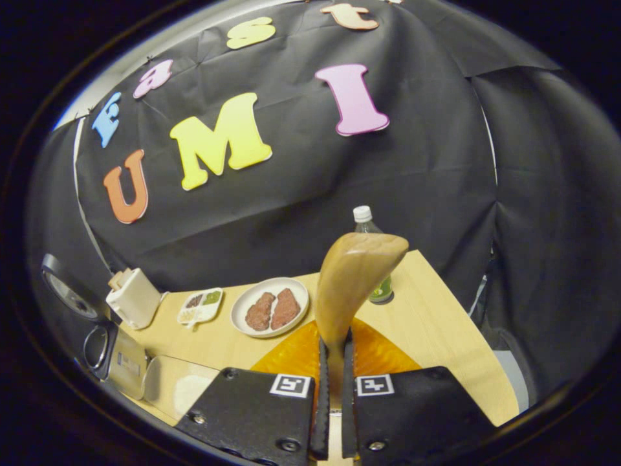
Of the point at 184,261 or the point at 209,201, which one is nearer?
the point at 209,201

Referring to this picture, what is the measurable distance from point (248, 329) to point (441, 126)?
2.795 ft

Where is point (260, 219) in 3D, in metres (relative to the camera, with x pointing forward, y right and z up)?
(0.663, -0.165, 0.049)

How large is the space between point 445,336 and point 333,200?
1.678 ft

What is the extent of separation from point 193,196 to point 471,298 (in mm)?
1284

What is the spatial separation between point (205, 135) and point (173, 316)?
0.694 metres

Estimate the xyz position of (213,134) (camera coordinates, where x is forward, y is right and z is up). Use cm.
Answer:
(57.9, -34.5, 37.8)

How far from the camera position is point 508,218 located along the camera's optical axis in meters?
0.479

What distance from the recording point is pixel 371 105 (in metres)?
0.505

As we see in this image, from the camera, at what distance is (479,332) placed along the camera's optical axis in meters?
0.210

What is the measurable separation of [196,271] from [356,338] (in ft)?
2.692

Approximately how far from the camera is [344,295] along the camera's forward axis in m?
0.087

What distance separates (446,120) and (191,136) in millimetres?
877

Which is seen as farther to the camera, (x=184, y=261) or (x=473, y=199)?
(x=184, y=261)

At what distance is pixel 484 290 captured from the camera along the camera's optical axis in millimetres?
674

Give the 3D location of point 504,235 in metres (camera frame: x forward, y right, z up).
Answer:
(0.512, 0.714, -0.008)

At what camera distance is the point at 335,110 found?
0.526 metres

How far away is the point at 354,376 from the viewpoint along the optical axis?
0.065m

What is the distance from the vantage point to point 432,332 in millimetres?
261

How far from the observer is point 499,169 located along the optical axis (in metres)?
0.459

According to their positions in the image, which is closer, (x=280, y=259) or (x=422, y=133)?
(x=422, y=133)
